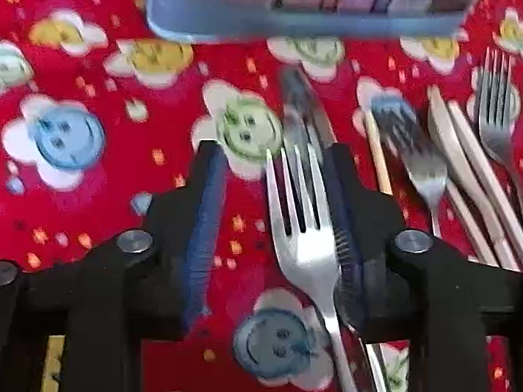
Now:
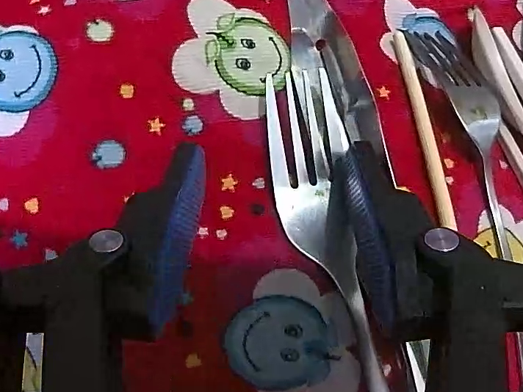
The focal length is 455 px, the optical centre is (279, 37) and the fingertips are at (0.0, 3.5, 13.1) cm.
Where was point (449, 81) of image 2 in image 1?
[407, 150]
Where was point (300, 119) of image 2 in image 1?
[292, 179]
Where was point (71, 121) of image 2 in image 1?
[116, 178]
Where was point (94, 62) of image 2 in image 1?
[132, 134]
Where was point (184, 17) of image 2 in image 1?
[201, 100]
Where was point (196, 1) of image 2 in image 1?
[209, 88]
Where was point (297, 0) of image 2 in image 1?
[288, 87]
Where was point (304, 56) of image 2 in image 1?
[294, 132]
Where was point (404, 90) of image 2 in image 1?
[370, 158]
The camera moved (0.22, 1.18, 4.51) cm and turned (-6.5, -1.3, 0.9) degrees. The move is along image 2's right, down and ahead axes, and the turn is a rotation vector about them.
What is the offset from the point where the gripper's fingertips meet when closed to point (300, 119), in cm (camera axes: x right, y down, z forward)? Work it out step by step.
Same point in image 1: (292, 179)
Lens distortion: small
Without the rotation = (292, 179) rotated by (6.5, 1.3, -0.9) degrees = (304, 124)
Parallax in y = 124 - 119 = 5 px, too small to triangulate
Depth: about 13.3 cm
Right of the camera = (x - centre x) * depth / focal length = (300 - 279) * 13.3 / 455 = 0.6 cm
Down from the camera = (y - centre y) * depth / focal length = (119 - 37) * 13.3 / 455 = 2.4 cm
Offset = (right, down, depth) - fingertips = (0.6, 2.4, 13.3) - (0.0, 3.5, 13.1) = (0.6, -1.1, 0.2) cm
Between the fingers? maybe
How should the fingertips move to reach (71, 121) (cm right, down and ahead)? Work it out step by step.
Same point in image 1: (116, 178)
Lens distortion: significant, but it mostly cancels in the depth
Without the rotation = (116, 178) rotated by (6.5, 1.3, -0.9) degrees = (134, 125)
Parallax in x = 134 - 71 = 63 px
Pixels from centre = 134 - 279 = -145 px
Depth = (focal length * move right - pixels from centre * move ahead) / parallax = (455 * 0.22 - (-145) * 4.51) / 63 = (100.1 - (-653.95)) / 63 = 754.05 / 63 = 12.0 cm
Right of the camera: about -6.0 cm
Down from the camera: about 2.4 cm
Offset = (right, down, depth) - fingertips = (-6.0, 2.4, 12.0) - (0.0, 3.5, 13.1) = (-6.0, -1.1, -1.1) cm
Between the fingers? no
